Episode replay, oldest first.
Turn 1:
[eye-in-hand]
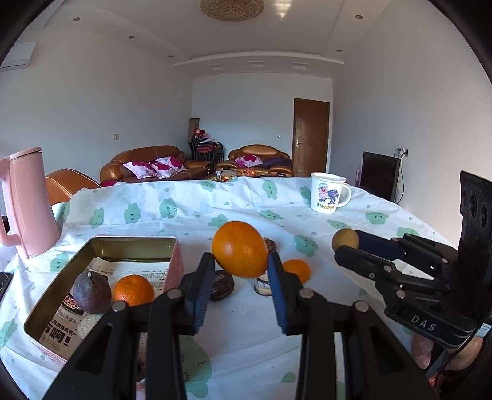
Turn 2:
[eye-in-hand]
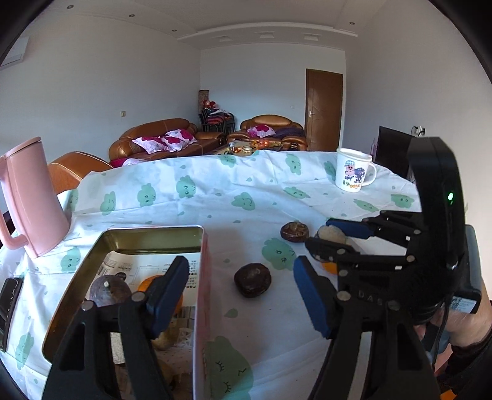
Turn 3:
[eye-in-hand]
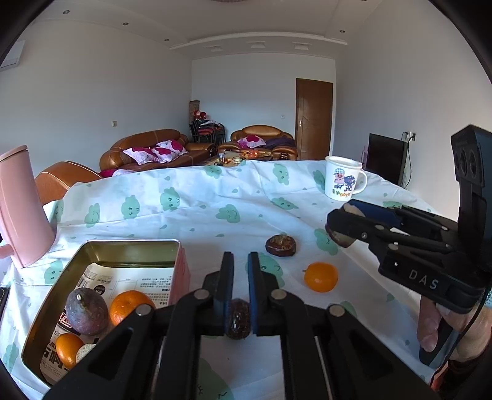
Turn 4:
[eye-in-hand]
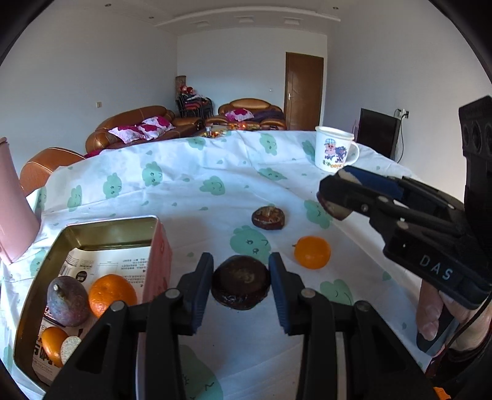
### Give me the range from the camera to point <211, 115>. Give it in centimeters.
Around 390.7 cm.

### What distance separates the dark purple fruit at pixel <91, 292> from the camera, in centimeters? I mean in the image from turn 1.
Around 13.7 cm.

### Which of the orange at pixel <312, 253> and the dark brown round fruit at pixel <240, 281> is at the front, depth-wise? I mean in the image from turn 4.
The dark brown round fruit.

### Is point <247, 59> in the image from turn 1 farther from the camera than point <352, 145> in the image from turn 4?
Yes.

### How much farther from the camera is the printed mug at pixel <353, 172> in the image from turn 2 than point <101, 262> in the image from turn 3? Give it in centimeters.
18.7 cm.

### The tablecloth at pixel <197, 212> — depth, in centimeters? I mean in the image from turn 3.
Around 36.4 cm.

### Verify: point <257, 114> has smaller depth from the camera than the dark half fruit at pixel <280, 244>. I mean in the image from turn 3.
No.

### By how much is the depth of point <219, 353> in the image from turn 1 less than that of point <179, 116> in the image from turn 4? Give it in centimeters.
354.2 cm.

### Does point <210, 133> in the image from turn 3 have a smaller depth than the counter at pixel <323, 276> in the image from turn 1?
No.

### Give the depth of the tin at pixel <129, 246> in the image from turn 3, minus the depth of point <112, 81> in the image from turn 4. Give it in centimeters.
-168.8 cm.

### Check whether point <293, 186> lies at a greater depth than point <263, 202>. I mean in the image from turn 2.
Yes.

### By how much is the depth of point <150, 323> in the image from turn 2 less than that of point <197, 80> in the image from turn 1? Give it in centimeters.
394.4 cm.

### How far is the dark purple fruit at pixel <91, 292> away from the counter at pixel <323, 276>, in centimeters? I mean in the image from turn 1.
Around 28.9 cm.

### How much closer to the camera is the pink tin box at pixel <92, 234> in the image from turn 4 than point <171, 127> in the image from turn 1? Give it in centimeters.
349.1 cm.

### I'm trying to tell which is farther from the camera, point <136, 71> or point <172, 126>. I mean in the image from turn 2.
Point <172, 126>.

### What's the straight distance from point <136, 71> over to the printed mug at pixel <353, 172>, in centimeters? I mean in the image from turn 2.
Around 340.6 cm.

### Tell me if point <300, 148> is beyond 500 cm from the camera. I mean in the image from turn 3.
No.

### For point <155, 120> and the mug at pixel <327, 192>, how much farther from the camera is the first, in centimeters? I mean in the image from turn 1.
Around 268.0 cm.

